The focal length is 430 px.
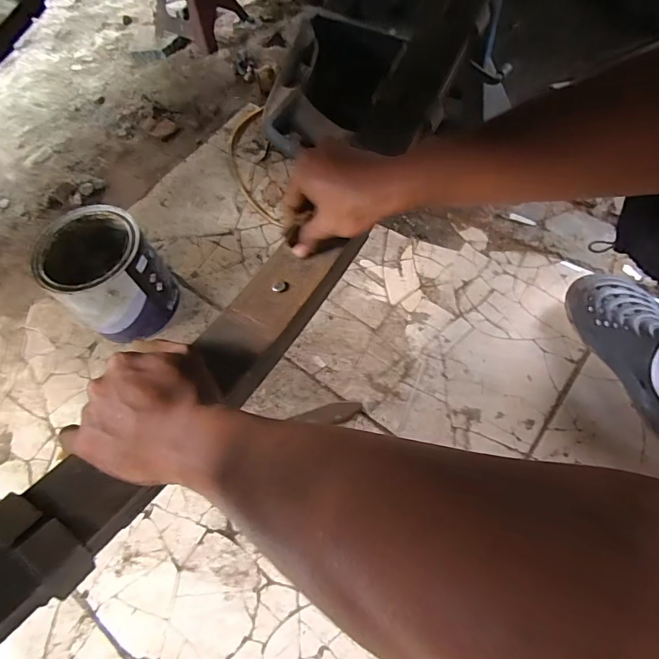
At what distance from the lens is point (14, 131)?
0.914m

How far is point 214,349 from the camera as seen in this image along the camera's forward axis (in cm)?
37.8

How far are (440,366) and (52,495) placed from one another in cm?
49.3

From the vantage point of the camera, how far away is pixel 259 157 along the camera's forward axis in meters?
0.845

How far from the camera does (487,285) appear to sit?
0.691 metres

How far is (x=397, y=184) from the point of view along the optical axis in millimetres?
334

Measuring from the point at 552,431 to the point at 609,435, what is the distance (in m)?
0.068

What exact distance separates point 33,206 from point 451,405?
0.825m

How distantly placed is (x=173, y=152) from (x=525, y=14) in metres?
0.820

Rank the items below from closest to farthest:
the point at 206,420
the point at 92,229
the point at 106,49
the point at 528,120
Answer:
the point at 206,420 < the point at 528,120 < the point at 92,229 < the point at 106,49

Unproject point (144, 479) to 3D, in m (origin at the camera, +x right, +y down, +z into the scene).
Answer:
(-0.127, 0.104, 0.296)

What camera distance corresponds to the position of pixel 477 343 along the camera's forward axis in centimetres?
64.1

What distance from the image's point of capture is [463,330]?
653 mm

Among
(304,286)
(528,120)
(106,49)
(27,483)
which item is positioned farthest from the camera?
(106,49)

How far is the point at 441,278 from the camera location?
0.706 m

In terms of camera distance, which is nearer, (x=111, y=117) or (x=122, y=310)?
(x=122, y=310)

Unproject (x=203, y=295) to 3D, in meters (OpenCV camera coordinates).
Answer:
(-0.209, -0.056, 0.714)

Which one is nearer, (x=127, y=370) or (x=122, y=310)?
(x=127, y=370)

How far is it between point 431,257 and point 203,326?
395mm

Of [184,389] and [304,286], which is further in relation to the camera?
[304,286]

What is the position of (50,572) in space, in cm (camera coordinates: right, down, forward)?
(-16.7, 14.5, 25.7)

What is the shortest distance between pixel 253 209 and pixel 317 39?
366 mm

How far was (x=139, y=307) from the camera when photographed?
62.2cm
